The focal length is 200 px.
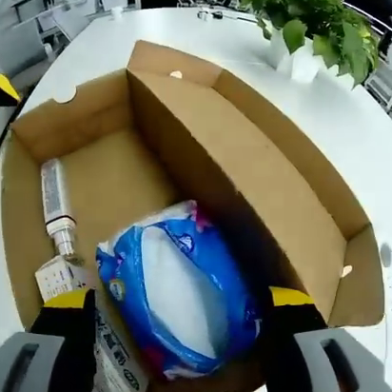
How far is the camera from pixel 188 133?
141mm

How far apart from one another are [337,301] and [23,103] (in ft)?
8.582

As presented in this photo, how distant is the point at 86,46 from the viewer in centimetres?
47.2

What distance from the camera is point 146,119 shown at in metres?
0.206

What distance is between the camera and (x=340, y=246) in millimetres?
160

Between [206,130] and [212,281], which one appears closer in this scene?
[212,281]

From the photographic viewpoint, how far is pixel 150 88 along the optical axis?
0.539ft

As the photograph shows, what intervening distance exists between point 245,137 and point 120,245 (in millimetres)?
151

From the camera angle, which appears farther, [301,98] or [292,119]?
[301,98]

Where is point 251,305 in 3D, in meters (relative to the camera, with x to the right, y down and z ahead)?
(0.039, 0.072, 0.116)

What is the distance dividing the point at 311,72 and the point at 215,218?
48.6cm

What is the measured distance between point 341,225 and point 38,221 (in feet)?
1.066

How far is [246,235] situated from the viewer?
128 millimetres

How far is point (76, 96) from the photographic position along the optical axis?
172mm

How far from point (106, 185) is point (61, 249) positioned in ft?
0.288

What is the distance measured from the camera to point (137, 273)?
116mm

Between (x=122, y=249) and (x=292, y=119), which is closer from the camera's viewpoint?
(x=122, y=249)

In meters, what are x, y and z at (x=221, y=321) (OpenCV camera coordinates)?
(0.018, 0.081, 0.111)

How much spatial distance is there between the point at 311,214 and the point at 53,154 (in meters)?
0.298

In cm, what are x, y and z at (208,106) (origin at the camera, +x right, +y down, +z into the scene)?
(1.5, -9.6, 20.2)

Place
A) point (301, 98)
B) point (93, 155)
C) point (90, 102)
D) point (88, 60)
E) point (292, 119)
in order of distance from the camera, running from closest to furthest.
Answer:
point (90, 102) < point (93, 155) < point (292, 119) < point (301, 98) < point (88, 60)

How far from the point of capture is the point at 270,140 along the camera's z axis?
0.242 metres

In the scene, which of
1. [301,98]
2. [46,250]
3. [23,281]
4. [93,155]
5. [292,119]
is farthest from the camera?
[301,98]
